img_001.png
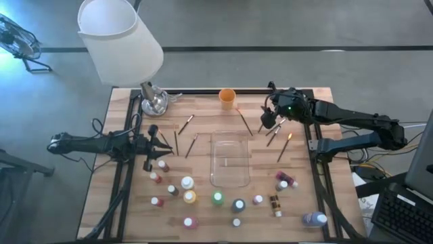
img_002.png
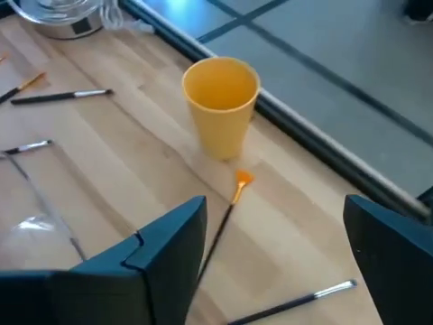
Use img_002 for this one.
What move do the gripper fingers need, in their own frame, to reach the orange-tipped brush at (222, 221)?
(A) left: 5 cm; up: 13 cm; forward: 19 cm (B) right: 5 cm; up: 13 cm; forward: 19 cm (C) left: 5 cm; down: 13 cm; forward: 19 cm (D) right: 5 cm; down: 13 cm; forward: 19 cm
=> C
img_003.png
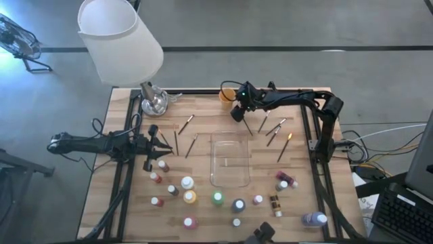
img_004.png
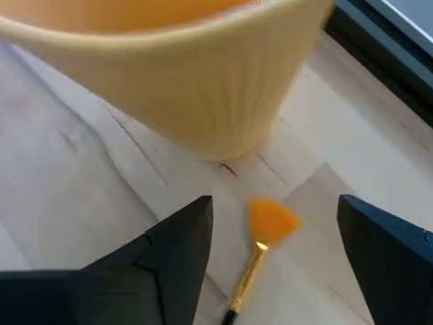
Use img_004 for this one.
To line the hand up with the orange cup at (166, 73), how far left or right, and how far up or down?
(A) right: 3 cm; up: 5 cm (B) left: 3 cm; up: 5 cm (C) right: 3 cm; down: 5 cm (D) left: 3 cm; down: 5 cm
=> B
